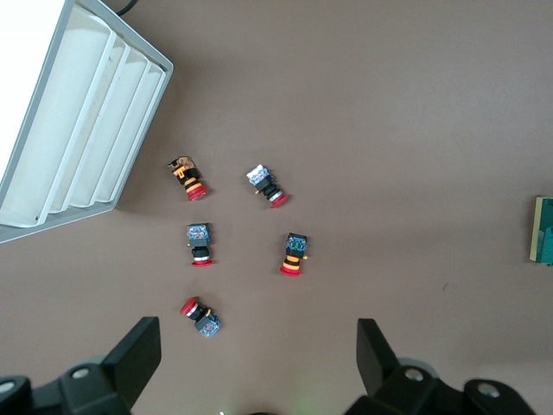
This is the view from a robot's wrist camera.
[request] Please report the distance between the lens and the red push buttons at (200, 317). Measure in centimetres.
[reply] 63.7 cm
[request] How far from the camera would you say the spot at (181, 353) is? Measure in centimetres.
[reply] 67.2 cm
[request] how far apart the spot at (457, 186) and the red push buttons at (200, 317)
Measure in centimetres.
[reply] 54.3 cm
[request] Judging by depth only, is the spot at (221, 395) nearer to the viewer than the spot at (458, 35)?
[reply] no
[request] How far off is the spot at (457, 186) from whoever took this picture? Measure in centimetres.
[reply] 61.9 cm
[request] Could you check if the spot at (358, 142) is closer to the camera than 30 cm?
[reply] no
